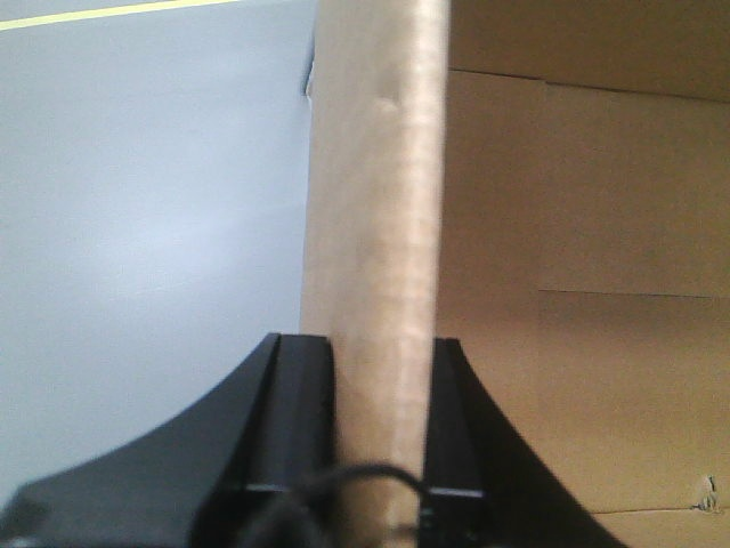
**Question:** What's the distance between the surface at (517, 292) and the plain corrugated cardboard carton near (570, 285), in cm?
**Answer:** 3.6 cm

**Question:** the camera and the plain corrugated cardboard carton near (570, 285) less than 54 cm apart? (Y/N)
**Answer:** Y

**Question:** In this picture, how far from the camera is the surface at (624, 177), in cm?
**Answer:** 35.6 cm

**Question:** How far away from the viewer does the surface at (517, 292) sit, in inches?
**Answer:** 13.4 in

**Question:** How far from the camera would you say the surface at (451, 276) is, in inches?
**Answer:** 13.5 in

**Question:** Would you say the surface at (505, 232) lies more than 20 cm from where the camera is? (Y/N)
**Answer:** Y

